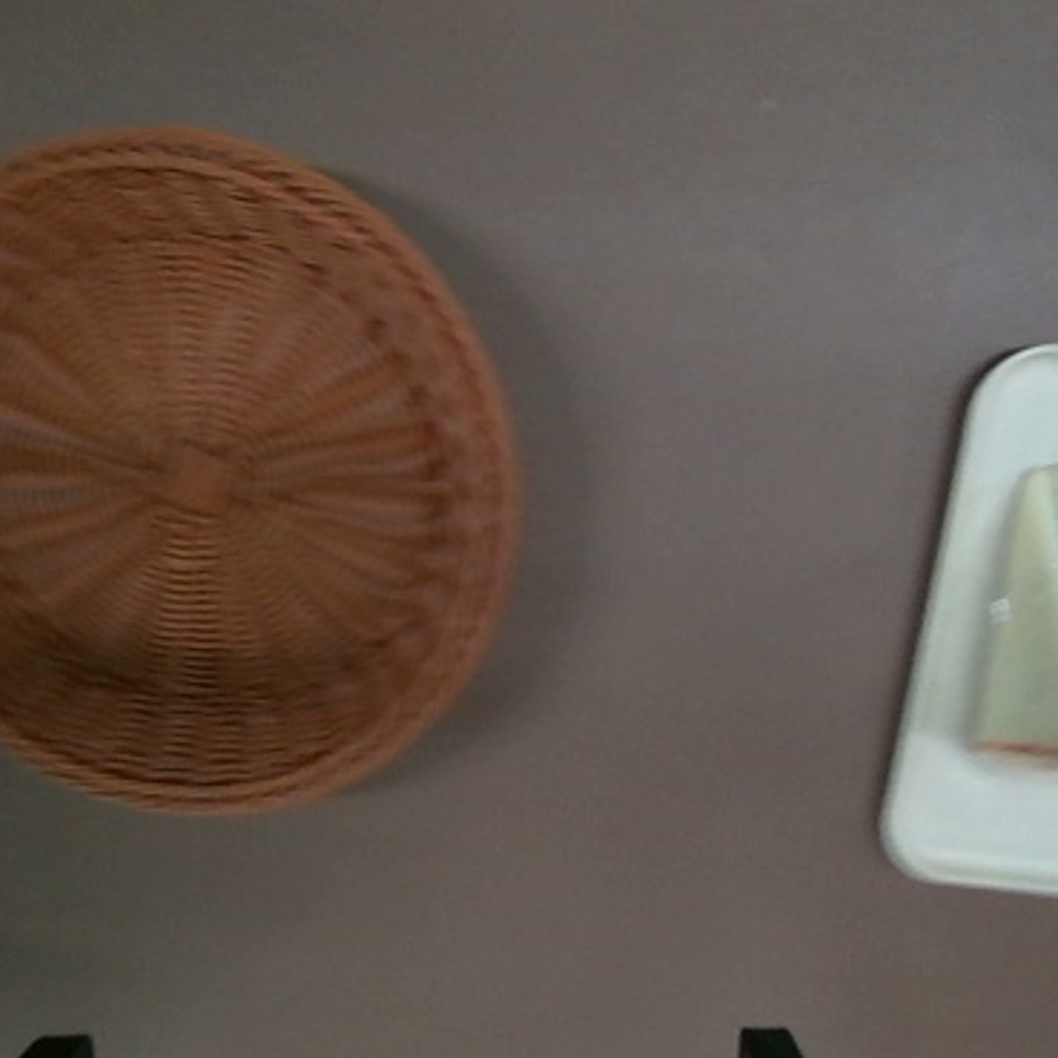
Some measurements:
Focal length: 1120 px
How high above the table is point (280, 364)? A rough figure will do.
2 cm
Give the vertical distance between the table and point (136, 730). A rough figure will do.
3 cm
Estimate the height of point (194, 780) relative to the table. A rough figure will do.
5 cm
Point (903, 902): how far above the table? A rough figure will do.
0 cm
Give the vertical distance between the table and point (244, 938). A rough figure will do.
0 cm
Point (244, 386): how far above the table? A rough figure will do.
2 cm
